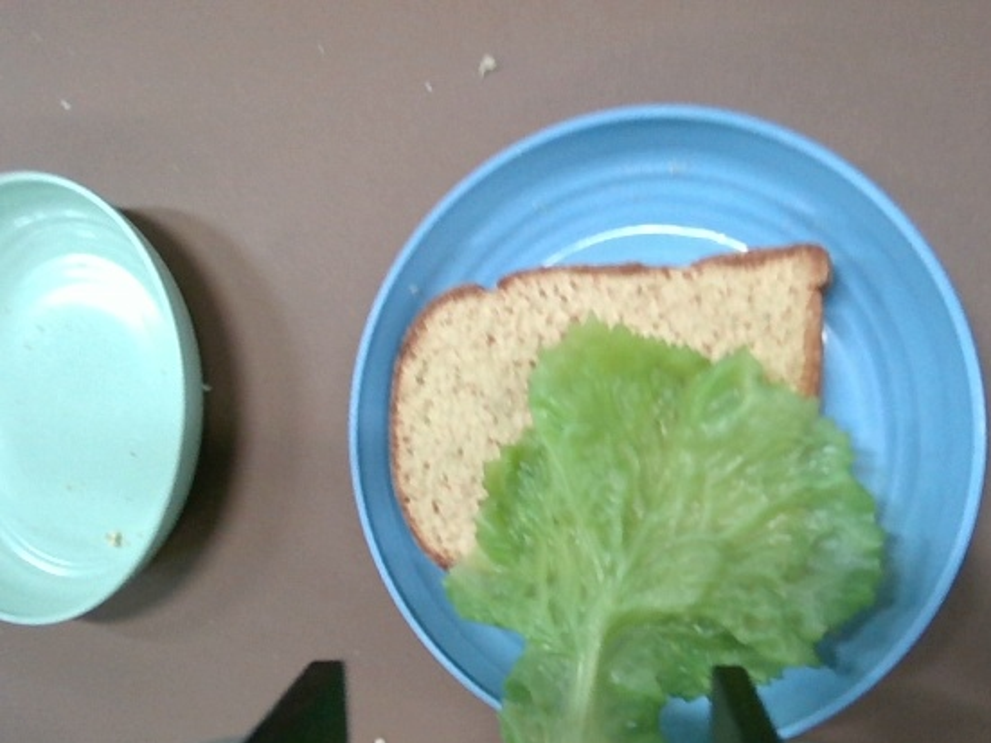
Image up/down needed from the gripper's centerline for the lettuce: up
Image up/down needed from the gripper's centerline for the blue plate at (653, 184): up
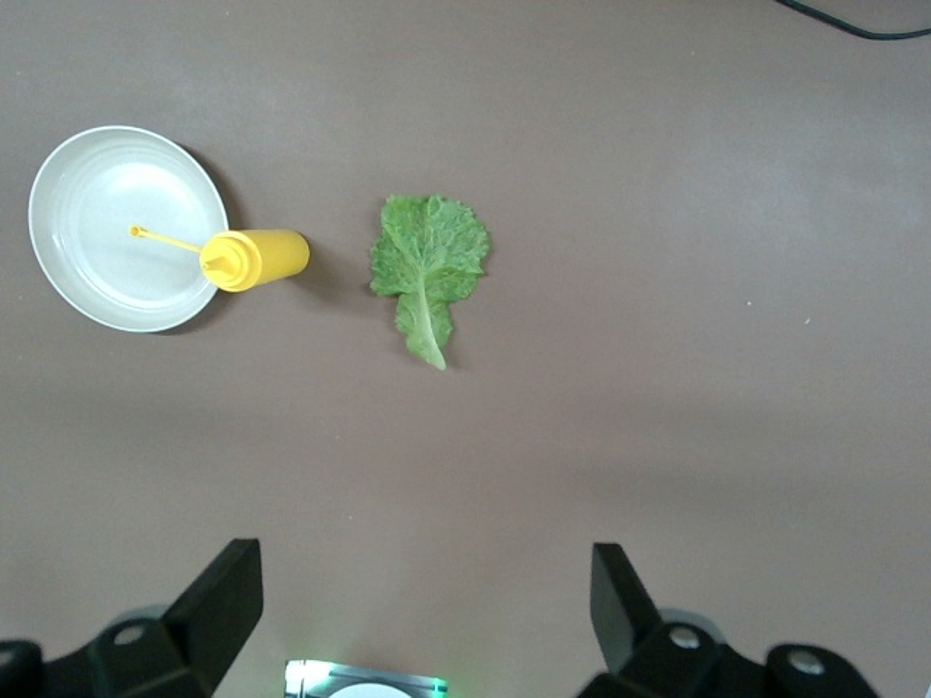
Image up/down needed from the gripper's centerline for the lettuce leaf: up
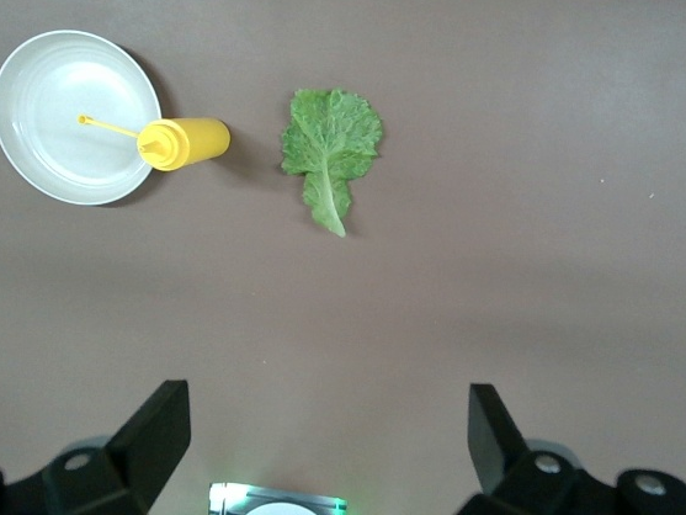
Image up/down needed from the gripper's centerline for the lettuce leaf: up
